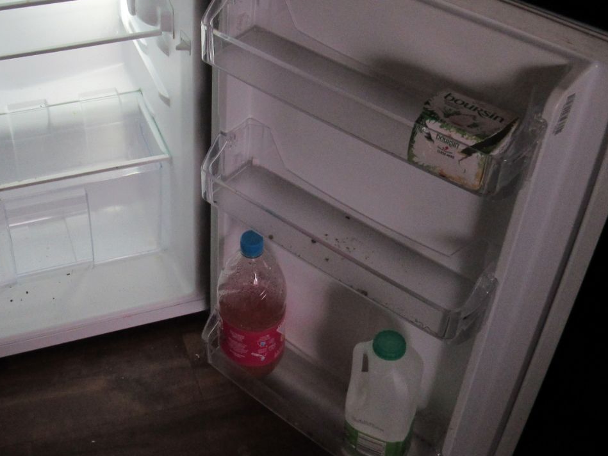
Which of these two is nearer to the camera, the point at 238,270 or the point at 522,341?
the point at 522,341

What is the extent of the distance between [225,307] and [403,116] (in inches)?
24.2

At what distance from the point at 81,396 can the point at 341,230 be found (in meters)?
0.62

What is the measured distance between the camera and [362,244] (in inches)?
51.6

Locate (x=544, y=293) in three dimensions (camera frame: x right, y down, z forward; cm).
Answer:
(30, 8, 117)

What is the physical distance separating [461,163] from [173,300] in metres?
0.85

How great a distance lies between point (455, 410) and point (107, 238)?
815 mm

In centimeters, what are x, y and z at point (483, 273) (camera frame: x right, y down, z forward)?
(22, 6, 117)

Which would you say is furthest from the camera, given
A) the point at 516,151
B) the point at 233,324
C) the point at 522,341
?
the point at 233,324

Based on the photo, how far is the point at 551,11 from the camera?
0.95 metres

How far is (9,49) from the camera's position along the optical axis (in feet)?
4.72

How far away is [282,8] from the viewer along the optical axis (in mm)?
1222

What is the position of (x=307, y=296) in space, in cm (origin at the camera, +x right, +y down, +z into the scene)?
(0, 11, 154)

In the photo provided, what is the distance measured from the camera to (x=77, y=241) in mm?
1759

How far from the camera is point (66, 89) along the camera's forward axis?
176 centimetres

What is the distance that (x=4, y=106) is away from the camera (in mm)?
1715

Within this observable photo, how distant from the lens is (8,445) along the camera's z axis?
1.54 metres

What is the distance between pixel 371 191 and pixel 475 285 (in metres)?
0.20

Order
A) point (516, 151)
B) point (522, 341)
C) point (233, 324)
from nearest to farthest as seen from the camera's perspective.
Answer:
point (516, 151) → point (522, 341) → point (233, 324)

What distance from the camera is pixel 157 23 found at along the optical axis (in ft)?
4.93

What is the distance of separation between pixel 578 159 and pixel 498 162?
0.11 metres

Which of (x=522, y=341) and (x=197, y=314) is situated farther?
(x=197, y=314)

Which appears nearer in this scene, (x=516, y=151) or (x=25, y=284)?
(x=516, y=151)
